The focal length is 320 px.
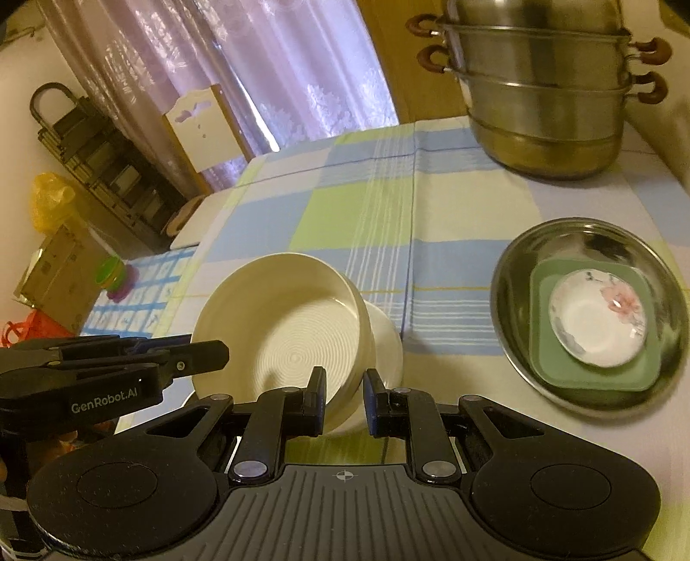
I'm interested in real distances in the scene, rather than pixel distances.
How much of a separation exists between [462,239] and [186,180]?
2116mm

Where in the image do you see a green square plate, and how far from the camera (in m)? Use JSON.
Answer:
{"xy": [543, 362], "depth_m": 0.241}

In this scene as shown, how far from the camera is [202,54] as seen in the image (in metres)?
1.14

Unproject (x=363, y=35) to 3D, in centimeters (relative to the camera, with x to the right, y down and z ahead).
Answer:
(8.7, -113.0, 104.2)

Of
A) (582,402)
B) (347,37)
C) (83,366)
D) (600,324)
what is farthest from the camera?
(347,37)

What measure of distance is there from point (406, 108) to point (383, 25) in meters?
0.18

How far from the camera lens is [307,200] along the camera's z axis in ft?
1.71

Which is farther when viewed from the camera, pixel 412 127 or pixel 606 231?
pixel 412 127

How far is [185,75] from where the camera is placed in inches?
49.01

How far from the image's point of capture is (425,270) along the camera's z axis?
0.35 meters

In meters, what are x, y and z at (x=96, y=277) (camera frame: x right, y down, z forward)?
(-1.100, -0.092, 1.127)

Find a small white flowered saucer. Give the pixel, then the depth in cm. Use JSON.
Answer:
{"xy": [599, 322], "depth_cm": 23.4}

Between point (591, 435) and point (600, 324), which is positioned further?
point (600, 324)

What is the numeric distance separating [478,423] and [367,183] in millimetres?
474

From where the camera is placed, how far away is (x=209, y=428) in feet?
0.23

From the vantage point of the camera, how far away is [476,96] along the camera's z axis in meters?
0.34

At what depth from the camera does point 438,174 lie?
44.9 centimetres

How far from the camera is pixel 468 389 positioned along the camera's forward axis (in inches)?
10.25

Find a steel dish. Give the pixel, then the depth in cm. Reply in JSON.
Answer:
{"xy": [512, 302], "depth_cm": 26.8}

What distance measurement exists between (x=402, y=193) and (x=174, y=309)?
40.1 centimetres
